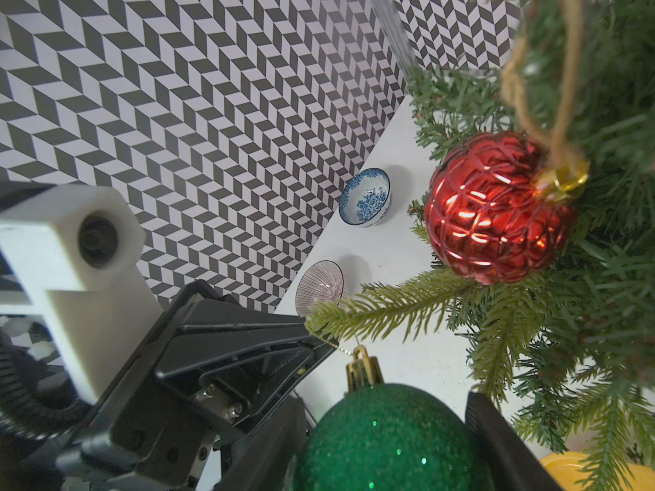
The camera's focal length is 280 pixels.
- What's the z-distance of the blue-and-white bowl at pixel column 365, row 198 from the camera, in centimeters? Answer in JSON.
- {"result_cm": 62.9}
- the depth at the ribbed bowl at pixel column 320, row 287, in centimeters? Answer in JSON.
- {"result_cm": 58.6}
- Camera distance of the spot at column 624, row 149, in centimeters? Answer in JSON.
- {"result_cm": 5.8}
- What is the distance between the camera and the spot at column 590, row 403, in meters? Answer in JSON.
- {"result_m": 0.160}
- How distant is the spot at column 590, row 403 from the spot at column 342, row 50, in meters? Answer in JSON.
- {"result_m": 0.703}
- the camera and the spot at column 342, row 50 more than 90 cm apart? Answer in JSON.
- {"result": false}
